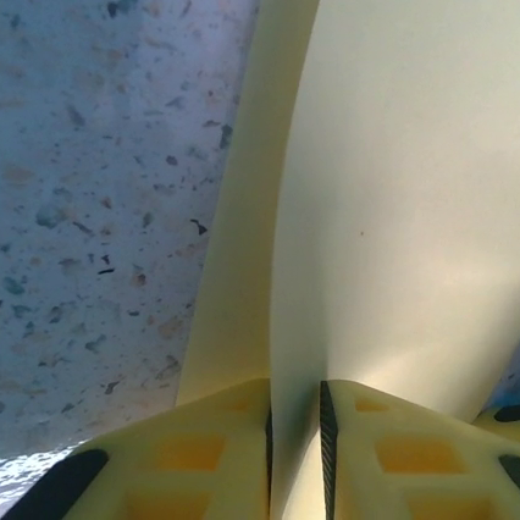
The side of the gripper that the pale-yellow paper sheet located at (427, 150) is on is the right.
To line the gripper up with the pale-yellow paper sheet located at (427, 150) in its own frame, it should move 0.024m to the right and 0.044m up.
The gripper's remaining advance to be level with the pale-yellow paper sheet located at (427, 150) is 0.021m.
